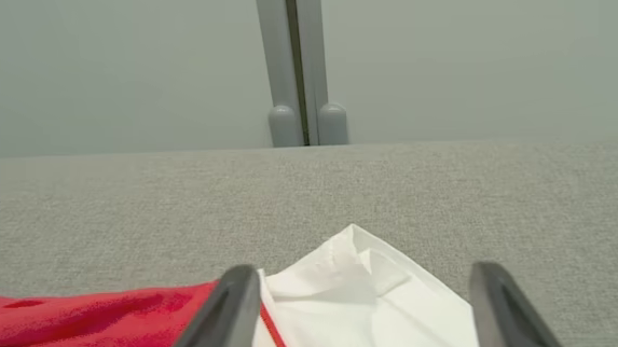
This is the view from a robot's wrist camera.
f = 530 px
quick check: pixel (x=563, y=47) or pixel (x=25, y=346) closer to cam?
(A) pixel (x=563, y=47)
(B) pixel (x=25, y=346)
B
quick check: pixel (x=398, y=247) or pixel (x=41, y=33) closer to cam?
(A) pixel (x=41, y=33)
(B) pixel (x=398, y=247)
B
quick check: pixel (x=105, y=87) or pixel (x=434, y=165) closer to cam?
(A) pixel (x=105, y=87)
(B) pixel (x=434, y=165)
B
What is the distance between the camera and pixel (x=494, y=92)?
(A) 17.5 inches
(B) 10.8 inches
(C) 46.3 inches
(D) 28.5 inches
D
